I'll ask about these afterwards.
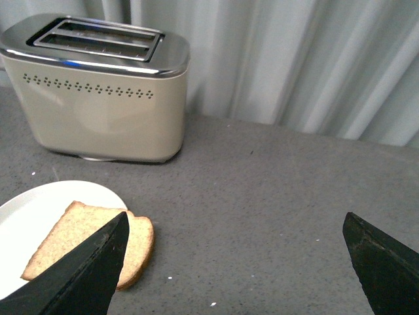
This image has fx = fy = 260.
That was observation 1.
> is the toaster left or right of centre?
left
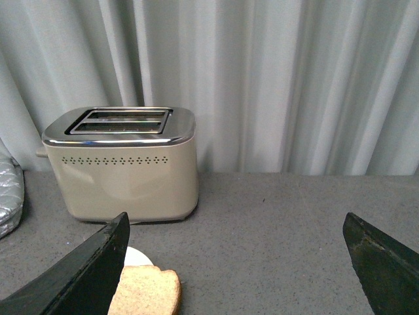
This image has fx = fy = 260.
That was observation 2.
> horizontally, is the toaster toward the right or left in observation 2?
left
